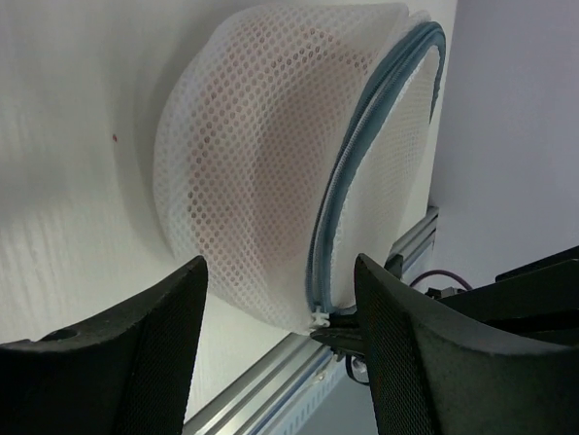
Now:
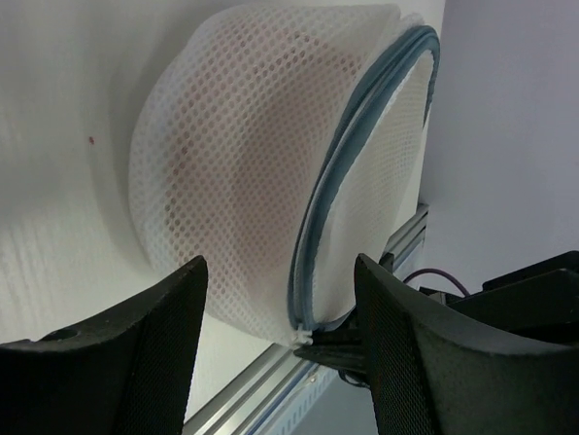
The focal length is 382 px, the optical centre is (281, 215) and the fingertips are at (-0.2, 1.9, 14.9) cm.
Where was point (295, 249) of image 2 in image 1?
[313, 235]
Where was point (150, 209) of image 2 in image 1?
[174, 196]
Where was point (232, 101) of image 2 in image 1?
[252, 94]
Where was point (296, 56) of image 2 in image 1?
[312, 52]
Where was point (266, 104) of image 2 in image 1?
[283, 97]
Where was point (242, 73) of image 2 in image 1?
[261, 67]
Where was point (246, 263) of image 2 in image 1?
[262, 251]
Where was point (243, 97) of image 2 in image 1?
[262, 90]
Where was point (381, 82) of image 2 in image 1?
[391, 76]
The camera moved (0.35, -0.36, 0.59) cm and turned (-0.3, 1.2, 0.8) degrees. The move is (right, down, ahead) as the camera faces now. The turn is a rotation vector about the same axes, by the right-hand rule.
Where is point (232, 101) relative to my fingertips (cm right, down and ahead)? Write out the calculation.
In image 1: (252, 94)
Lens distortion: small
Corrected for the turn = (252, 94) rotated by (0.3, -1.2, -0.8) degrees = (242, 92)
Shift in x = 242 - 232 = 10 px
Pixels from centre = 242 - 281 = -39 px
Depth = (focal length * move right - pixels from centre * move ahead) / shift = (382 * 0.35 - (-39) * 0.59) / 10 = (133.7 - (-23.01)) / 10 = 156.71 / 10 = 15.7 cm
Right of the camera = (x - centre x) * depth / focal length = (232 - 281) * 15.7 / 382 = -2.0 cm
Down from the camera = (y - centre y) * depth / focal length = (101 - 215) * 15.7 / 382 = -4.7 cm
Offset = (right, down, depth) - fingertips = (-2.0, -4.7, 15.7) - (-0.2, 1.9, 14.9) = (-1.8, -6.6, 0.8) cm
Between the fingers? no
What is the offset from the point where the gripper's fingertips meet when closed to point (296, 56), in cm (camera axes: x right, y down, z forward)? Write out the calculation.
In image 1: (312, 52)
Lens distortion: small
Corrected for the turn = (312, 52) rotated by (0.3, -1.2, -0.8) degrees = (302, 50)
Shift in x = 302 - 296 = 6 px, too small to triangulate
Depth: about 15.4 cm
Right of the camera = (x - centre x) * depth / focal length = (296 - 281) * 15.4 / 382 = 0.6 cm
Down from the camera = (y - centre y) * depth / focal length = (56 - 215) * 15.4 / 382 = -6.4 cm
Offset = (right, down, depth) - fingertips = (0.6, -6.4, 15.4) - (-0.2, 1.9, 14.9) = (0.8, -8.3, 0.5) cm
Between the fingers? no
